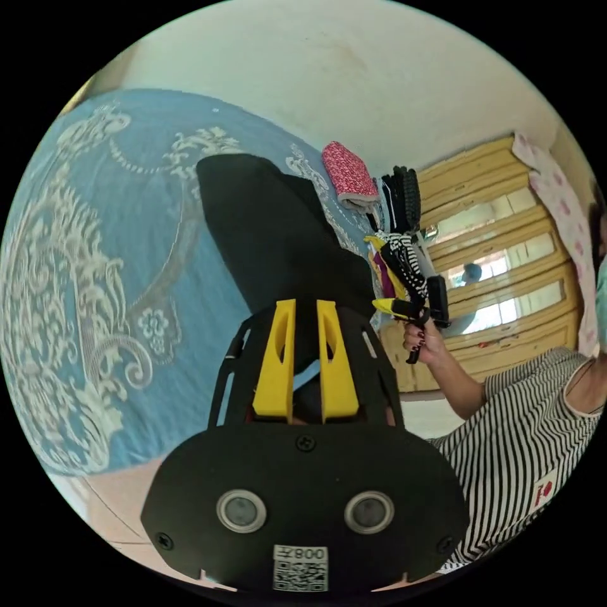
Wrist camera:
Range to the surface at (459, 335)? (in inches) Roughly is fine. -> Depth: 55 in.
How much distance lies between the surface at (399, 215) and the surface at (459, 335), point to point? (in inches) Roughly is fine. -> Straight line: 54 in.
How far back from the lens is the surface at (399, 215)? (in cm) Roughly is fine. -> Estimated at 104 cm.
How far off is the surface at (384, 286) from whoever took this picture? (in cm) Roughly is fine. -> It's roughly 87 cm from the lens.
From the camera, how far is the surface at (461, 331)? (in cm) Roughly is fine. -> The camera is 138 cm from the surface at (461, 331).
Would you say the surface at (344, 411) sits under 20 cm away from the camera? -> yep
